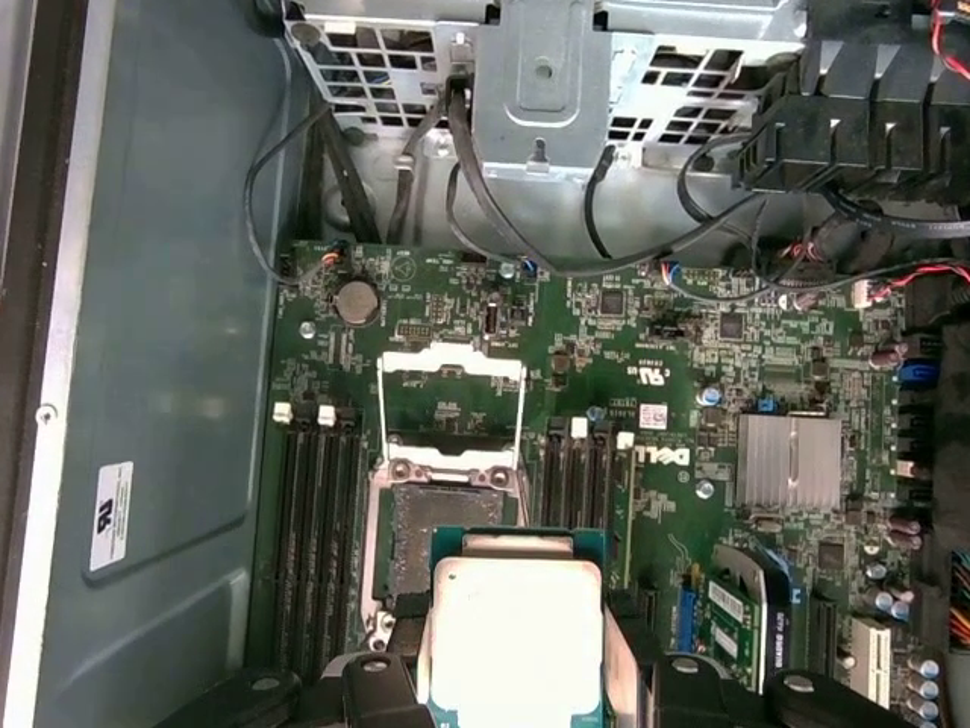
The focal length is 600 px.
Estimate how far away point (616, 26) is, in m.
0.22
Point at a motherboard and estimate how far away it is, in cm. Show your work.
Position in the image: (722, 436)
Edges: (265, 457), (895, 498)
Apparent size = √((895 − 265)² + (498 − 457)²) = 631 px
Physical size ≈ 30.0 cm
Distance from the camera = focal length × physical size ÷ apparent size = 600 × 30.0 ÷ 631 = 28.5 cm
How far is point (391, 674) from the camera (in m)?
0.10
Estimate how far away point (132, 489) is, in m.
0.19
